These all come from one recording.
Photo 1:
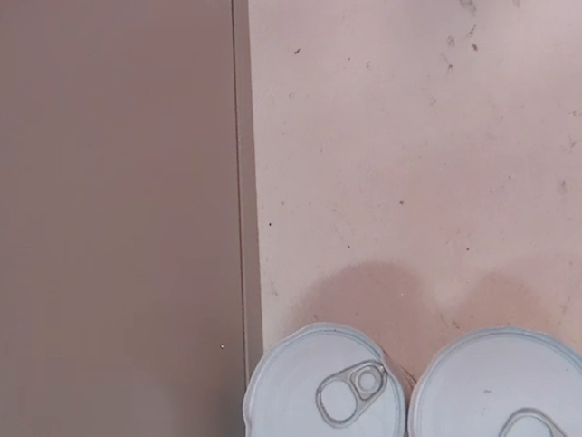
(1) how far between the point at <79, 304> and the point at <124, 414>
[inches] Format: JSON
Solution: {"answer_in": 1.7}
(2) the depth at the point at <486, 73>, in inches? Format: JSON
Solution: {"answer_in": 14.2}
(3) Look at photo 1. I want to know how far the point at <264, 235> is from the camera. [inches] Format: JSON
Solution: {"answer_in": 14.9}
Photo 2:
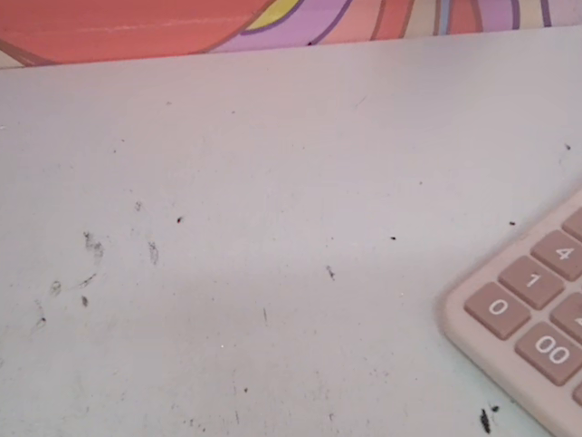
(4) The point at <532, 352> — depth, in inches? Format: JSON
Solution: {"answer_in": 7.7}
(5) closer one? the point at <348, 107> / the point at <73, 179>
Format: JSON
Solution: {"answer": "point at <73, 179>"}
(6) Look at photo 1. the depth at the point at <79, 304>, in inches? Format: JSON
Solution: {"answer_in": 8.2}
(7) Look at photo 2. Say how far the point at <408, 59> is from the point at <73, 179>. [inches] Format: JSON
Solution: {"answer_in": 7.9}
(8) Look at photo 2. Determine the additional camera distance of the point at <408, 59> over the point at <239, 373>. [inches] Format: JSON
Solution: {"answer_in": 6.4}
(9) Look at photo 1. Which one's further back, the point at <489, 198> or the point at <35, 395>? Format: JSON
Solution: {"answer": "point at <489, 198>"}
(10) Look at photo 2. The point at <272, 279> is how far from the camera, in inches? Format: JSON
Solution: {"answer_in": 9.5}
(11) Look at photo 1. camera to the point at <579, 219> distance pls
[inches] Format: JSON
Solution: {"answer_in": 12.3}
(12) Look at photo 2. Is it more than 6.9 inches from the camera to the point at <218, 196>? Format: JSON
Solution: {"answer": true}
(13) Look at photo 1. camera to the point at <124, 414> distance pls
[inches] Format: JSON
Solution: {"answer_in": 8.7}
